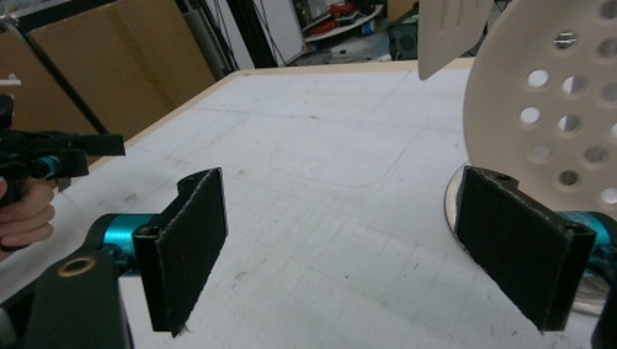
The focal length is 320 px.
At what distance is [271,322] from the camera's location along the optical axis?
202 mm

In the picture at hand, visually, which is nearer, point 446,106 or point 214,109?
point 446,106

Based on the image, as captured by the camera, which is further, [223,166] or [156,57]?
[156,57]

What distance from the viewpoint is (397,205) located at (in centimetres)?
24.3

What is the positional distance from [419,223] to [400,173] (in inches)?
2.26

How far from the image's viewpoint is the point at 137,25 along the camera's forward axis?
1746 millimetres

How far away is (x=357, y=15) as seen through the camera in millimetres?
2730

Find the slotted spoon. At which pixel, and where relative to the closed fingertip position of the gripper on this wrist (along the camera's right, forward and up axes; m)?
(547, 109), offset (0.117, 0.053, 0.040)

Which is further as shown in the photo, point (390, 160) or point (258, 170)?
point (258, 170)

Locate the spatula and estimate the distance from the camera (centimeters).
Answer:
(450, 29), 19.3 centimeters

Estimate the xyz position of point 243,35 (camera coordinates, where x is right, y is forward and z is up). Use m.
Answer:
(-0.302, 1.463, 0.642)

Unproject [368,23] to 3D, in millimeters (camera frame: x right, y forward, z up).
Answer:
(512, 2687, 1278)

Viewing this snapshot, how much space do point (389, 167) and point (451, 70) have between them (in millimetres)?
186

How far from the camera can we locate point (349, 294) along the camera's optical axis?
0.199m

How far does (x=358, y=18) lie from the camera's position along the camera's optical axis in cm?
271.8

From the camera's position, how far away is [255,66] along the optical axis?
1555 mm

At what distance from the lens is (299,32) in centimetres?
263.5

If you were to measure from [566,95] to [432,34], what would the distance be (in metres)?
0.078

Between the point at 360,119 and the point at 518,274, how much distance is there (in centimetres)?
29.9
